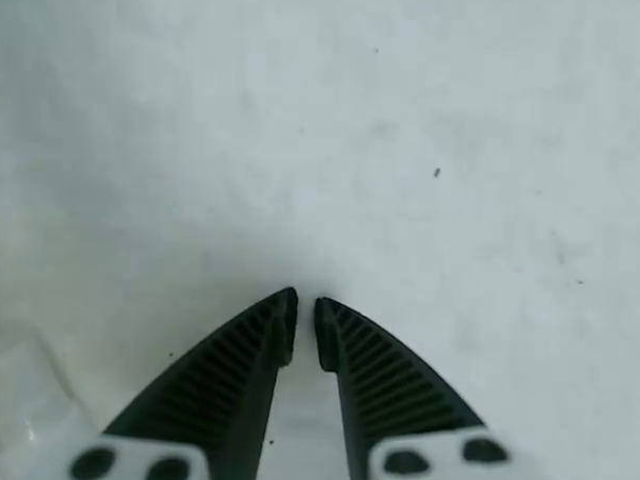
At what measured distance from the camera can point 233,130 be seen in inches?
5.27

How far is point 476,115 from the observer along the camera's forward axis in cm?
13.2

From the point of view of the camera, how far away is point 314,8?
12.5 cm

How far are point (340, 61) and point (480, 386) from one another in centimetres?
10.9

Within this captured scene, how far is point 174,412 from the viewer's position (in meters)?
0.09

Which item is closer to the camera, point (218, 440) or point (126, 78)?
point (218, 440)

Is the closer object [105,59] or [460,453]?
[460,453]

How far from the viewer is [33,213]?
0.14m

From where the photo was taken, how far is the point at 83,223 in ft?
0.47

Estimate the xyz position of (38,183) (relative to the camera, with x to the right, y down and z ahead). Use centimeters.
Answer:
(-8.1, -1.6, 13.9)

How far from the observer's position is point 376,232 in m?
0.14

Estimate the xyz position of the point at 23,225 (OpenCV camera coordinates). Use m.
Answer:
(-0.087, -0.004, 0.141)

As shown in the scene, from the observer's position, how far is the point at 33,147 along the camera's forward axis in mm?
136

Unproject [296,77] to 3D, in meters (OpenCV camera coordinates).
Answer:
(-0.006, -0.044, 0.130)

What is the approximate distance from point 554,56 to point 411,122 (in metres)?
0.04

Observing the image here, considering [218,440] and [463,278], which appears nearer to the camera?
[218,440]

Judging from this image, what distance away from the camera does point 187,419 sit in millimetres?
87

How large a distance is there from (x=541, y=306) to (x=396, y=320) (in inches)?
1.75

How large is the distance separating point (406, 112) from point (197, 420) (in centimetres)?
9.4

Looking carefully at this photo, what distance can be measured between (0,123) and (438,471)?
0.457 ft

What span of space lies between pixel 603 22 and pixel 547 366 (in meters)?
0.10
